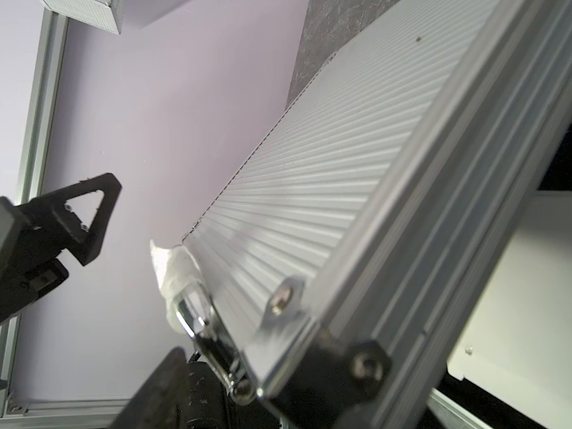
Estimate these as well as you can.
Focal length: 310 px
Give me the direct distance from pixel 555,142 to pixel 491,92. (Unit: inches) Around 0.8 inches.
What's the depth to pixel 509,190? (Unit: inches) Its depth is about 3.1 inches.
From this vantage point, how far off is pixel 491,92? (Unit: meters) 0.078 meters or so.
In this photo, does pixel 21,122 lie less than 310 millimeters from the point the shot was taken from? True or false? False.
